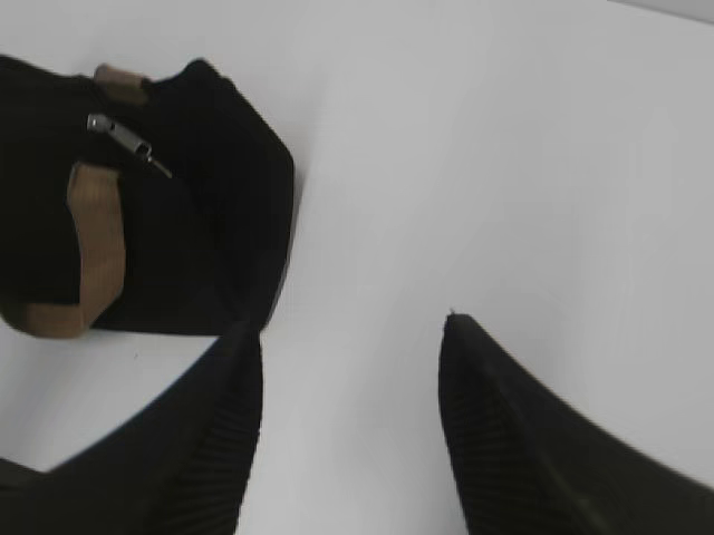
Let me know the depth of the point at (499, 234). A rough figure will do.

about 45 cm

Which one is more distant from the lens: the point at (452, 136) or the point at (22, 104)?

the point at (452, 136)

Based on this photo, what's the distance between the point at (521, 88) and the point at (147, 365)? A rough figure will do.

about 39 cm

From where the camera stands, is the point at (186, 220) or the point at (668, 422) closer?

the point at (186, 220)

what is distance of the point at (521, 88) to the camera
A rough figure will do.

about 48 cm

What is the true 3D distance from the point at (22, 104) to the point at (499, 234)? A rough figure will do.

about 34 cm

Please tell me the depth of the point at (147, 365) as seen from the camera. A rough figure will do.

about 42 cm

